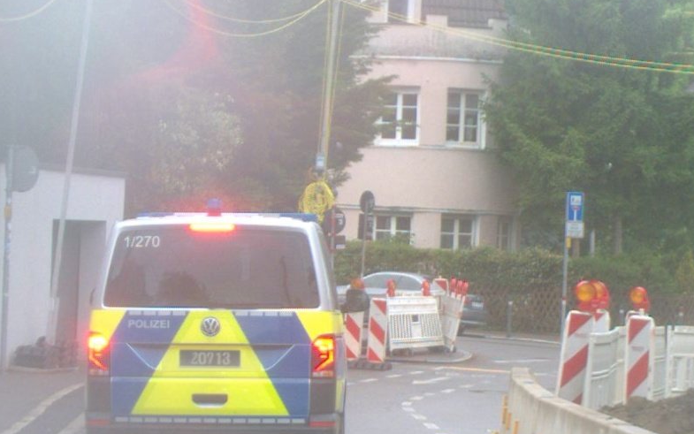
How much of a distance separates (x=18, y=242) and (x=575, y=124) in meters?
37.5

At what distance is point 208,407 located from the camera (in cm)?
2074

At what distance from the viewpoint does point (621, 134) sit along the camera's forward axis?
74839mm

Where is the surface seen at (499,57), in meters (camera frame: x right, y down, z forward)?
(3.85, -3.97, 76.67)

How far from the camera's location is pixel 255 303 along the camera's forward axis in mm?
20769

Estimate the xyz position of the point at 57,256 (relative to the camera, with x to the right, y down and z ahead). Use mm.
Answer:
(-3935, 530, 41179)

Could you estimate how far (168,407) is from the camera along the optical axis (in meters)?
20.8

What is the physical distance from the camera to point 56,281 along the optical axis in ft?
134

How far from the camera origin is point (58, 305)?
41195mm

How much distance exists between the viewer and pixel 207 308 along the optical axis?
68.3 feet

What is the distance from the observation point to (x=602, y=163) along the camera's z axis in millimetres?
73933

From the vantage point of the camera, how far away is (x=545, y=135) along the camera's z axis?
249ft

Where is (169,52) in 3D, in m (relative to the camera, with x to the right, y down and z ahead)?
(-2.91, -2.67, 49.64)
